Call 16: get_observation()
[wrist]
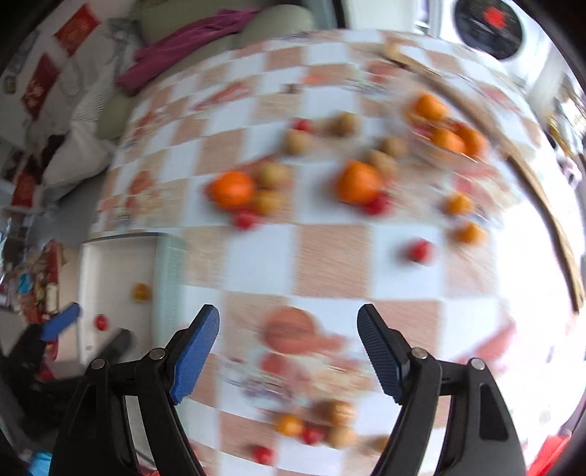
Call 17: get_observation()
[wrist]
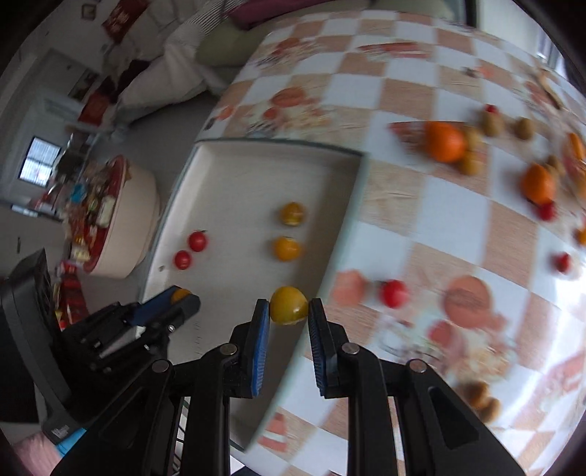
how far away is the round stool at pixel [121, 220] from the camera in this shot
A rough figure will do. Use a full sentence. Measured from the camera, the round stool at pixel [121, 220] is 0.93 m away.
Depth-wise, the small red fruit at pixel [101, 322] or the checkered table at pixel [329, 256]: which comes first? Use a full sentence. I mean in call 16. Of the small red fruit at pixel [101, 322] and the checkered table at pixel [329, 256], the one in front from the camera's view is the checkered table.
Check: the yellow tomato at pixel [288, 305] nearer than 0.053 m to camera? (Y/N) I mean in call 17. N
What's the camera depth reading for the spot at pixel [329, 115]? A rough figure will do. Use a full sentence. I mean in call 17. The spot at pixel [329, 115] is at a depth of 0.21 m.
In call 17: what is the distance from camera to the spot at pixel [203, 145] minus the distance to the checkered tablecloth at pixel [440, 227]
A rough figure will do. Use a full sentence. Relative to the checkered tablecloth at pixel [440, 227], the spot at pixel [203, 145] is further back by 0.09 m.
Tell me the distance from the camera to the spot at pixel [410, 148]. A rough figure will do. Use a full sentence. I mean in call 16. The range from the camera to the spot at pixel [410, 148] is 0.18 m.
